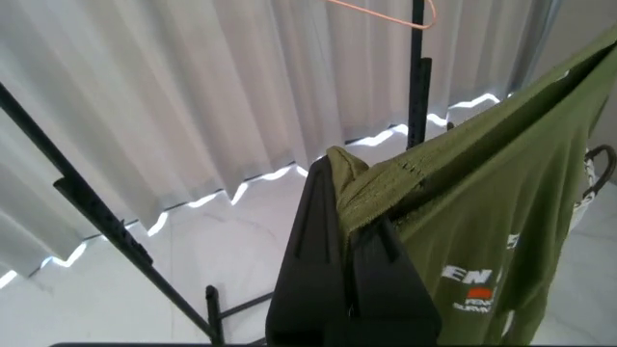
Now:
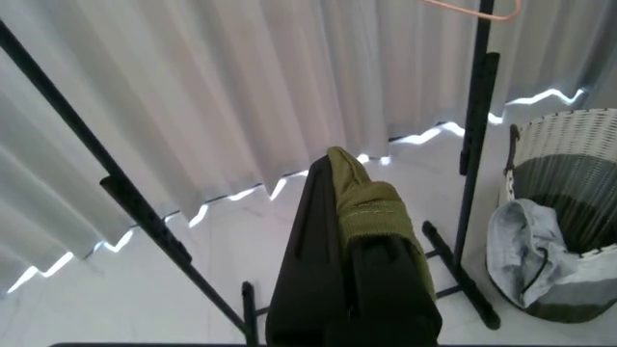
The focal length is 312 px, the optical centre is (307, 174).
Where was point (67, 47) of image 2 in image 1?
[7, 49]
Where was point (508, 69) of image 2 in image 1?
[449, 76]
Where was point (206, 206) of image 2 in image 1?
[166, 214]
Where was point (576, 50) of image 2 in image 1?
[504, 60]
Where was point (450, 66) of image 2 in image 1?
[398, 72]
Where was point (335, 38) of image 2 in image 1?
[291, 45]
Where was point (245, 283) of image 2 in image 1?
[209, 287]
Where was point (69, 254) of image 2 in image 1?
[12, 273]
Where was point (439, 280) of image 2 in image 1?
hidden
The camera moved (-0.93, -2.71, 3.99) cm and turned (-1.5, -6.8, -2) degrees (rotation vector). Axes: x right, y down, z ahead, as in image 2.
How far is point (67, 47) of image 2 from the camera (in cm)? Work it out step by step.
Match in image 1: (7, 49)
Lens distortion: small
Corrected for the turn = (7, 49) rotated by (1.5, 6.8, 2) degrees = (73, 43)
Disparity in x = 73 - 67 = 6 px, too small to triangulate
Estimated depth ≈ 97.0 cm
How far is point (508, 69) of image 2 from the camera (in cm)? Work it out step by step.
Match in image 1: (449, 76)
Lens distortion: small
Corrected for the turn = (449, 76) rotated by (1.5, 6.8, 2) degrees = (502, 66)
Disparity in x = 502 - 508 = -6 px, too small to triangulate
Estimated depth ≈ 136.0 cm
